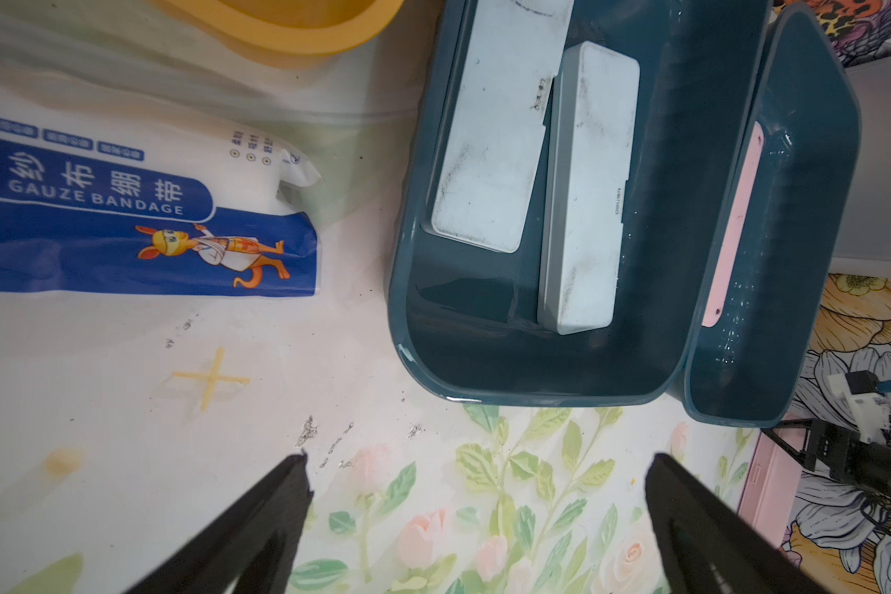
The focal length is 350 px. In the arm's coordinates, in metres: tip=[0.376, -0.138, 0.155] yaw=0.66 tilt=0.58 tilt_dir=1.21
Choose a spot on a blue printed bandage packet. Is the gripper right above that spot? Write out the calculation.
Blue printed bandage packet: at (140, 202)
Going straight down, the gripper lands at: (403, 371)
Error right in the picture ≈ -0.089 m
Error up in the picture ≈ 0.070 m
Picture right, in the arm's axes = (cos(yaw), sin(yaw)) = (cos(0.66), sin(0.66)) = (0.790, 0.613)
Picture up, in the arm's axes = (-sin(yaw), cos(yaw)) = (-0.613, 0.790)
Move = error right × picture right + error up × picture up = -0.089 × (0.790, 0.613) + 0.070 × (-0.613, 0.790) = (-0.113, 0.001) m
New position = tip + move = (0.376, -0.138) + (-0.113, 0.001) = (0.263, -0.137) m
Distance to move = √((-0.113)² + 0.001²) = 0.113 m
Lined up (within 0.02 m)? 0.113 ≥ 0.02, so no
